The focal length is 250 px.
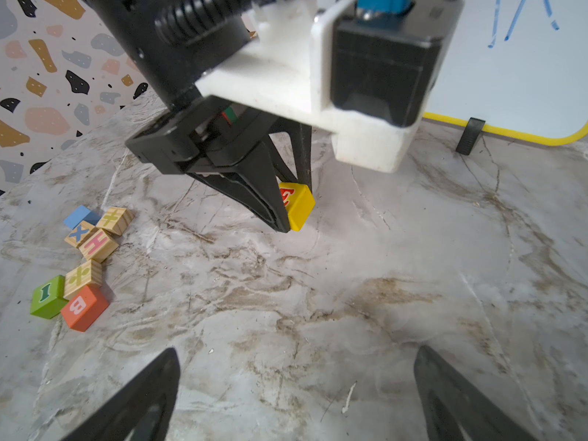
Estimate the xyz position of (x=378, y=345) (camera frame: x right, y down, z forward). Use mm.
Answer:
(60, 83, 175)

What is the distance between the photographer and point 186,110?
0.109 m

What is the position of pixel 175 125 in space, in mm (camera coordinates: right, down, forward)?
(-47, -35, 98)

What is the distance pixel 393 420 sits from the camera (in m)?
0.152

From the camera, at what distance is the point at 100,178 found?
38.7cm

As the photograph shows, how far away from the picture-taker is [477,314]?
170 mm

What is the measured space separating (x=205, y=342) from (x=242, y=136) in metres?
0.167

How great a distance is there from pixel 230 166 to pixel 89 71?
622 mm

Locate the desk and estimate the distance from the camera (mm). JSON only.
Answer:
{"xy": [370, 305], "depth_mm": 191}

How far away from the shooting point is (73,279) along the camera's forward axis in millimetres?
262

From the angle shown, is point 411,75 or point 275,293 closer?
point 411,75

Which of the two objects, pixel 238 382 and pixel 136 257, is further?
pixel 136 257

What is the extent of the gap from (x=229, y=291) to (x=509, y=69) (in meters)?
0.304

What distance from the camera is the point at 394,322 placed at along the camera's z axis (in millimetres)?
180

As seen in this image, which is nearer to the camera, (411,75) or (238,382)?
(411,75)

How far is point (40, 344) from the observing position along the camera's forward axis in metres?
0.245

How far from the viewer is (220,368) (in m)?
0.193

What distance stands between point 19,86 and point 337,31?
67.0cm
